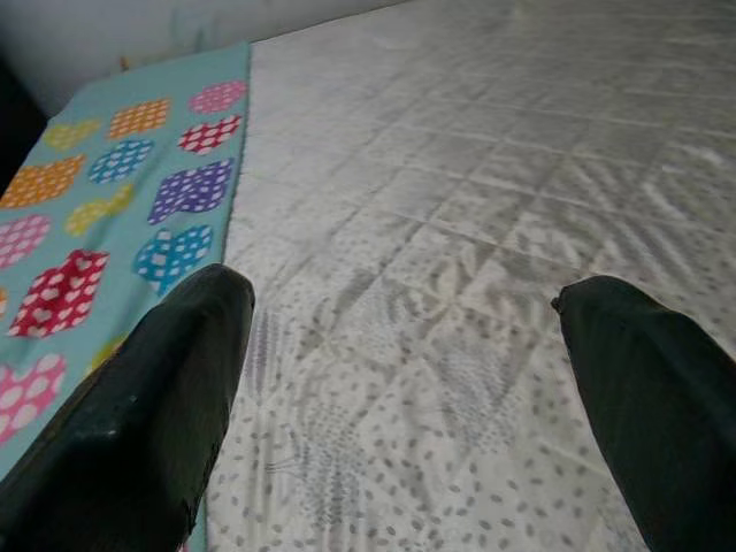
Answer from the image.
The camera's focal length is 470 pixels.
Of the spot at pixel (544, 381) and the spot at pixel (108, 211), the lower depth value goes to the spot at pixel (544, 381).
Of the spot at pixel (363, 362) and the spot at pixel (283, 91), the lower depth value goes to the spot at pixel (363, 362).
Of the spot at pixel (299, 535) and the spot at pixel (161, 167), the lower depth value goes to the spot at pixel (299, 535).
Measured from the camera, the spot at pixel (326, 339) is 51.3 cm away.
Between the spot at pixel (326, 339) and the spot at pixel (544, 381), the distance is 22.6 cm.
